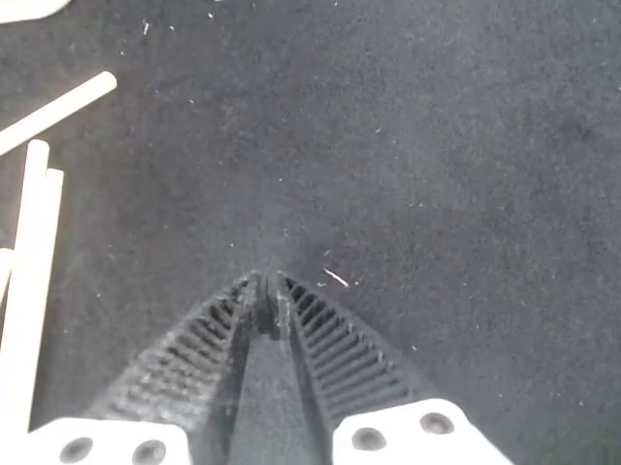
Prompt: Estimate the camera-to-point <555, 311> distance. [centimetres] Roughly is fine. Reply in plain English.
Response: Estimated at 14 centimetres.

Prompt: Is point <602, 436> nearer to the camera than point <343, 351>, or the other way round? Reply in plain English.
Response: Pretty sure it's point <343, 351>.

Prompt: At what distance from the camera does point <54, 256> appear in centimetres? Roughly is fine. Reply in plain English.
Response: Roughly 15 centimetres from the viewpoint.

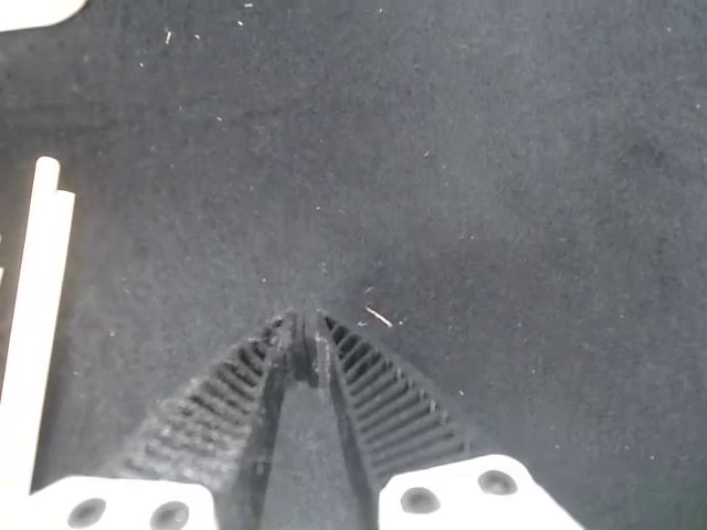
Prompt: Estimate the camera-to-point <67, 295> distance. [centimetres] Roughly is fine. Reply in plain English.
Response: Estimated at 15 centimetres.

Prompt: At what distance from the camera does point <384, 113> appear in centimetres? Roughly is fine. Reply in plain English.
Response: Roughly 15 centimetres from the viewpoint.

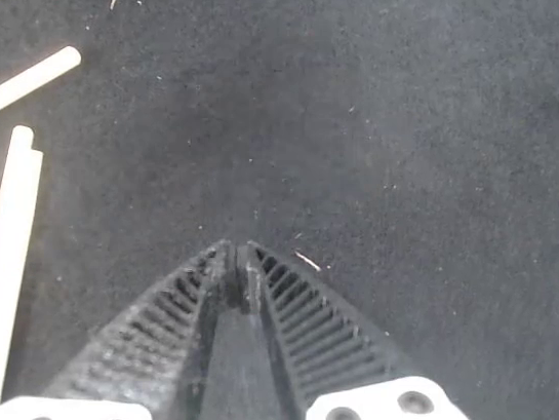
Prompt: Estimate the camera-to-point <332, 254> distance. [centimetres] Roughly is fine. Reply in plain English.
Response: Estimated at 15 centimetres.

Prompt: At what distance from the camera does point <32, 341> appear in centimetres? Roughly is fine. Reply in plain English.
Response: Roughly 15 centimetres from the viewpoint.

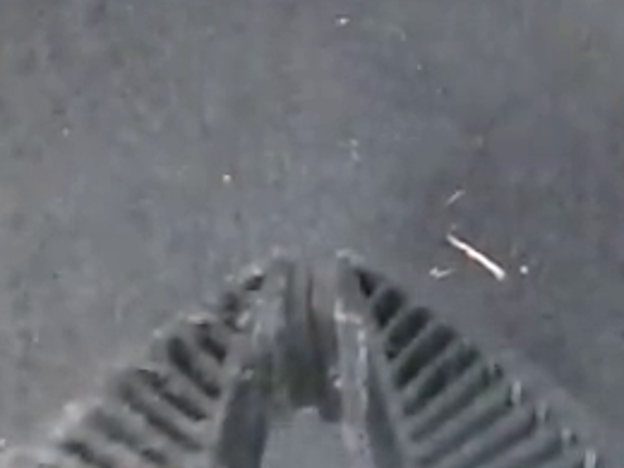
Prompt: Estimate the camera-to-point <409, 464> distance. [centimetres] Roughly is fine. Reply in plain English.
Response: Estimated at 10 centimetres.

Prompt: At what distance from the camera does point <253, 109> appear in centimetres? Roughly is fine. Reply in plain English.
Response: Roughly 15 centimetres from the viewpoint.

